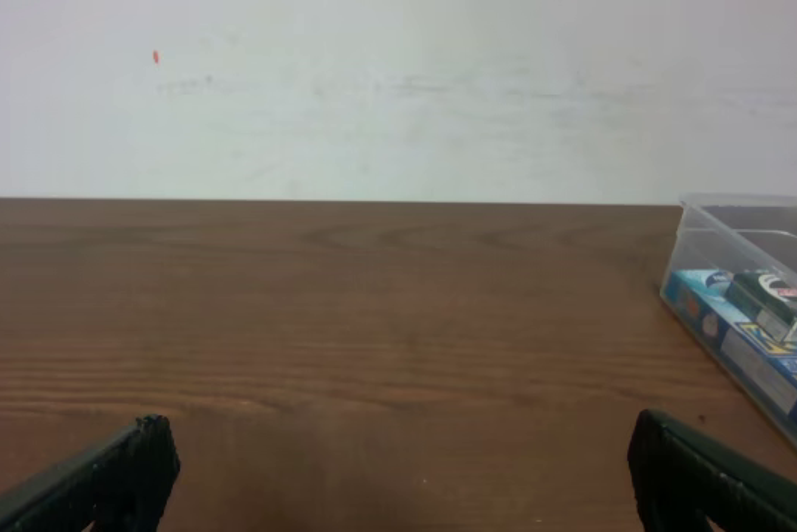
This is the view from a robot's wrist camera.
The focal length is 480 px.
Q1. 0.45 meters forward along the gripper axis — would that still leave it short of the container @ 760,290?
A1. No.

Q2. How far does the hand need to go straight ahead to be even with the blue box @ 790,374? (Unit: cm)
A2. Around 18.3 centimeters.

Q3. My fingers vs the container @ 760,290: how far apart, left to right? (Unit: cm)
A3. Right: 26.9 centimeters.

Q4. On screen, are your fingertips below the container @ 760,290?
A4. Yes.

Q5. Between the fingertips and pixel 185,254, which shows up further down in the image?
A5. The fingertips.

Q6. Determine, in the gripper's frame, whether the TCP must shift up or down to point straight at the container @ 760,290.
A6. Down.

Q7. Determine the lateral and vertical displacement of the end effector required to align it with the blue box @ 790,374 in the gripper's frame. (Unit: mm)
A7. Right: 266 millimeters, down: 132 millimeters.

